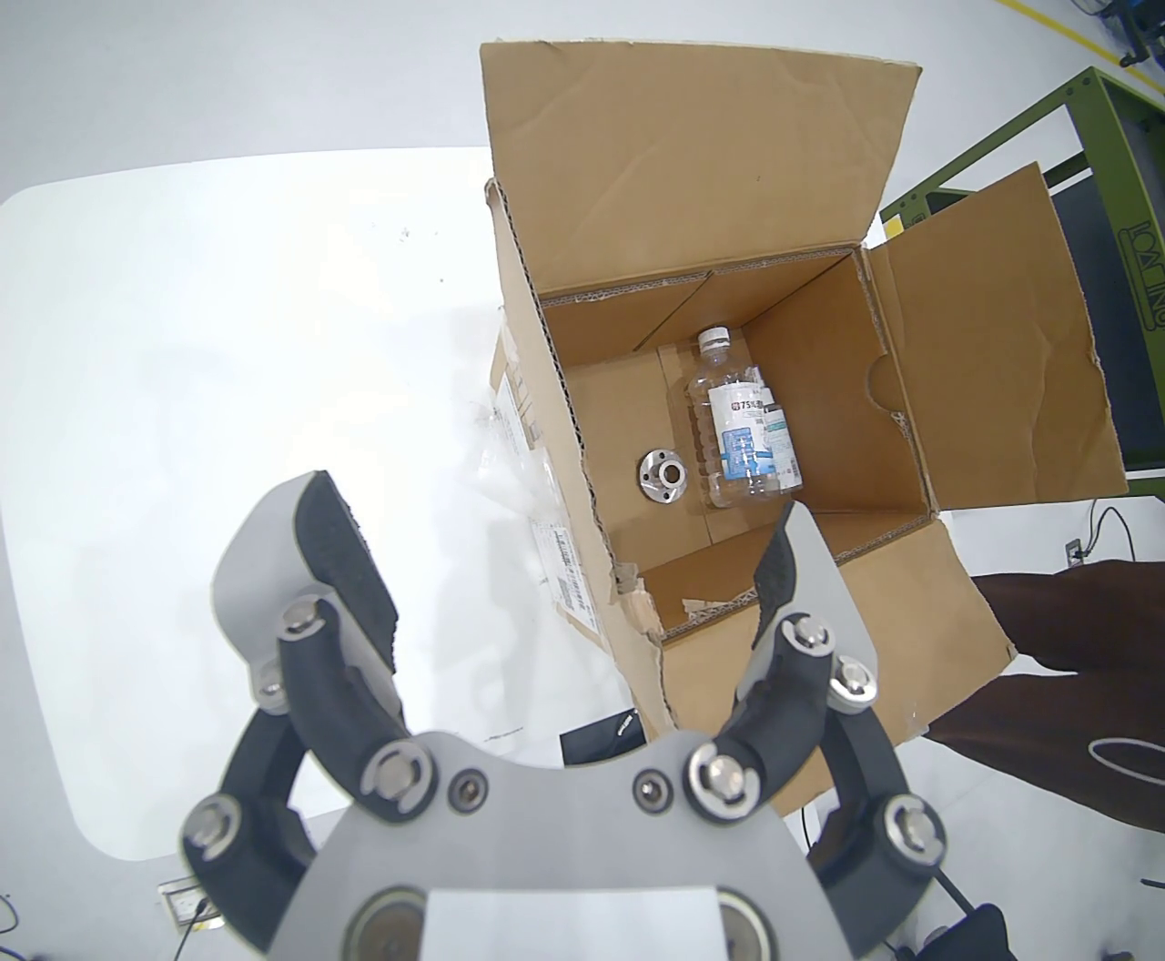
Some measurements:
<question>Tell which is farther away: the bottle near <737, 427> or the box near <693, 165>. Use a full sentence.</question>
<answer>Between the bottle near <737, 427> and the box near <693, 165>, the more distant from the lens is the bottle.</answer>
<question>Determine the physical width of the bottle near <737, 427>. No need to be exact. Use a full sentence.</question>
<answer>The estimated width of the bottle near <737, 427> is 63 millimetres.</answer>
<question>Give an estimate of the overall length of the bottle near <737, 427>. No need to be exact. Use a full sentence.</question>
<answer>The longest measurement of the bottle near <737, 427> is around 180 millimetres.</answer>
